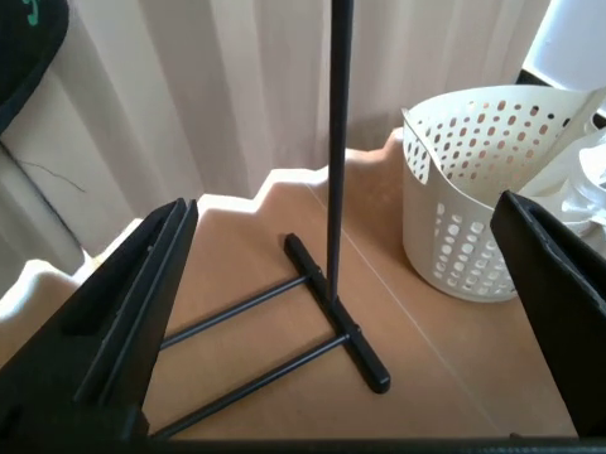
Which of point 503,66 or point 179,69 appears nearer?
point 179,69

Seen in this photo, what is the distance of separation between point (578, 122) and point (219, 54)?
28.91 inches

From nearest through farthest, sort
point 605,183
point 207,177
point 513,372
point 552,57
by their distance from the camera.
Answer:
point 605,183, point 513,372, point 207,177, point 552,57

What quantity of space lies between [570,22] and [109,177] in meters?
1.296

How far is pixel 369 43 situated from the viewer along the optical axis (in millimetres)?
955

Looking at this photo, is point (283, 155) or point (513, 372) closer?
point (513, 372)

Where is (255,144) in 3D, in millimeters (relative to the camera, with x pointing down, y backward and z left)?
(-202, -1010, 115)

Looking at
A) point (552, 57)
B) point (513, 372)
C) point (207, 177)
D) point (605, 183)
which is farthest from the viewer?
point (552, 57)

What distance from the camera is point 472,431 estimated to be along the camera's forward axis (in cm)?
73.5

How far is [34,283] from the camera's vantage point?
3.196 feet

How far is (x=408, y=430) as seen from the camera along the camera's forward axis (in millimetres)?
741

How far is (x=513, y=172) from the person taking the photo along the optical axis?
0.985 metres

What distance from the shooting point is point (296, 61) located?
91.1 cm

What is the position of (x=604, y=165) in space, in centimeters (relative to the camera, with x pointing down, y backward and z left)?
(-10.4, -68.5, -51.0)

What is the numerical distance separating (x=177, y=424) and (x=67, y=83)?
637 mm

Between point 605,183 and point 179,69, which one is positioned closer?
point 605,183

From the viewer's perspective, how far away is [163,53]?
0.791 meters

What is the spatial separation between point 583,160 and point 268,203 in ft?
2.355

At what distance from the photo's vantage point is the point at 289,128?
3.434ft

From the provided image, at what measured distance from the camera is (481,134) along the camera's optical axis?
0.949 meters

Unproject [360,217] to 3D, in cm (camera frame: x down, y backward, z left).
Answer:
(-2.6, -107.9, -14.9)

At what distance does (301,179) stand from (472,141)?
1.498 ft

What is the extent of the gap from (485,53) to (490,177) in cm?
41.1
